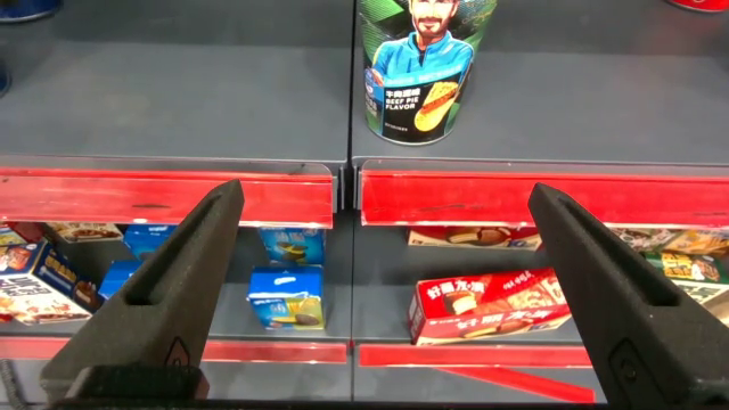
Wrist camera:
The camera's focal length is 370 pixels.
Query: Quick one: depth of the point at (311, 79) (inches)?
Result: 12 in
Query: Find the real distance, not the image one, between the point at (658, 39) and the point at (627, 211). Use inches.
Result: 7 in
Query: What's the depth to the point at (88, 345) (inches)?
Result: 3 in
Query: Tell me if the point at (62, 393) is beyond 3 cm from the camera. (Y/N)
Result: Y
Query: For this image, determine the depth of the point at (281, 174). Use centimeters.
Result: 24 cm
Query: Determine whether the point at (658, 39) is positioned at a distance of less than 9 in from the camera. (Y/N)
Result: N
